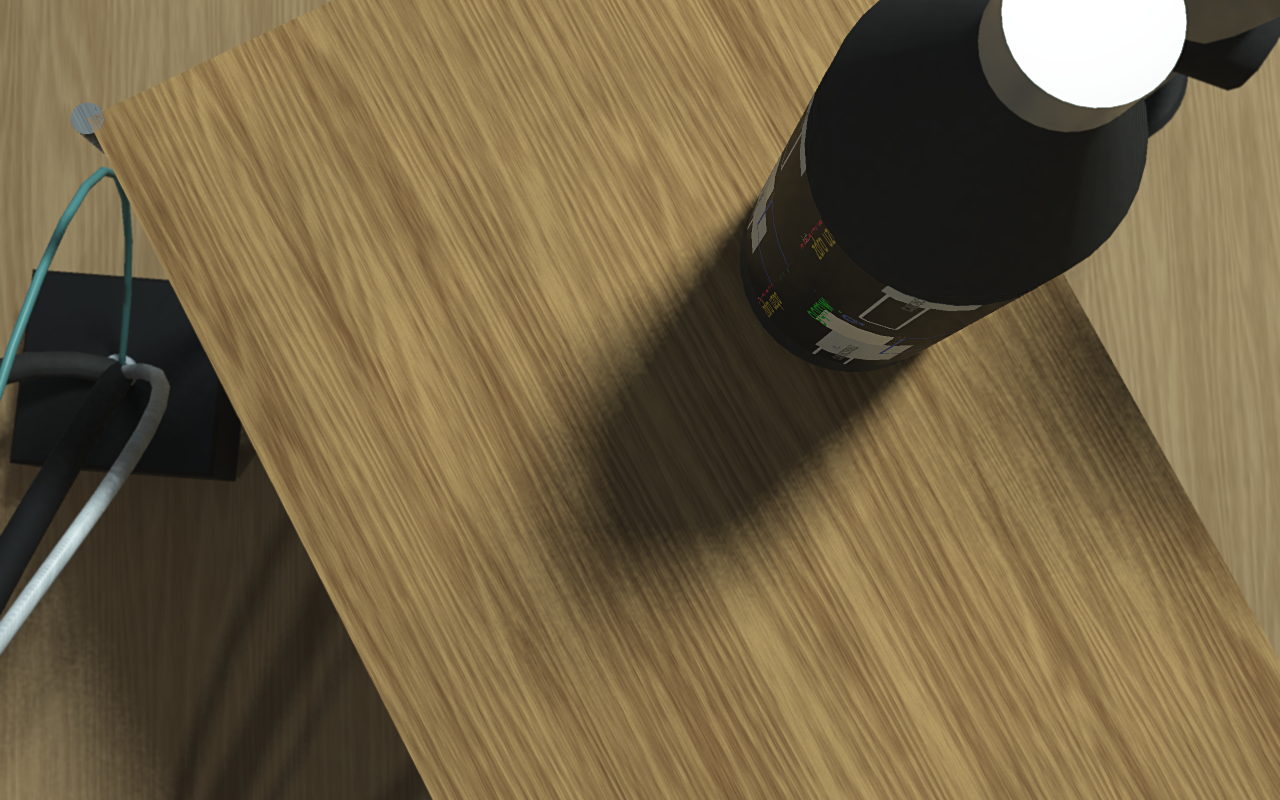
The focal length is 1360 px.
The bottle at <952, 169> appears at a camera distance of 25.0 centimeters.
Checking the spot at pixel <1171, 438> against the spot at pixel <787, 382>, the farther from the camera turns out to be the spot at pixel <1171, 438>.
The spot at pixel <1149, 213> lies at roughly 73.8 centimeters from the camera.
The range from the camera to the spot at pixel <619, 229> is 40.4 centimeters.
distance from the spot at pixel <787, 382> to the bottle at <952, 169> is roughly 15.6 centimeters
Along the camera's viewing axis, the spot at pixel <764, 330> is 40.3 centimeters out.
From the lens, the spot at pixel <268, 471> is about 39.1 centimeters away.
